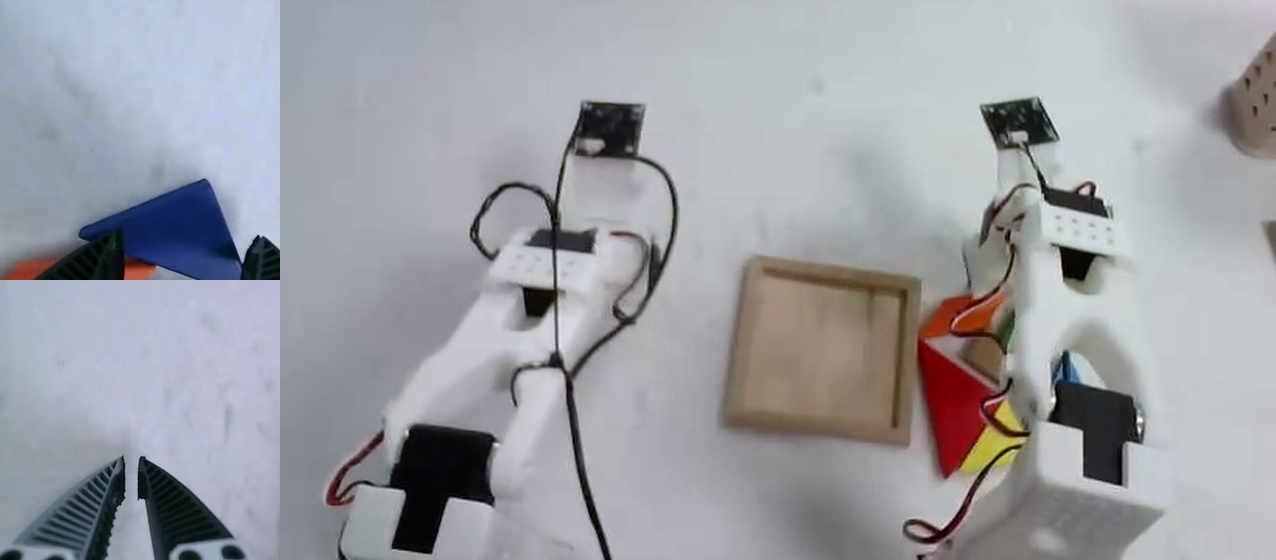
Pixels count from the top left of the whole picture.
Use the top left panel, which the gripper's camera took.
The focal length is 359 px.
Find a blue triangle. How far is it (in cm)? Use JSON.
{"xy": [175, 230], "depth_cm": 12.4}
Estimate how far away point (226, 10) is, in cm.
11.5
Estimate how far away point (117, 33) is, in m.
0.115
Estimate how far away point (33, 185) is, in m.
0.125
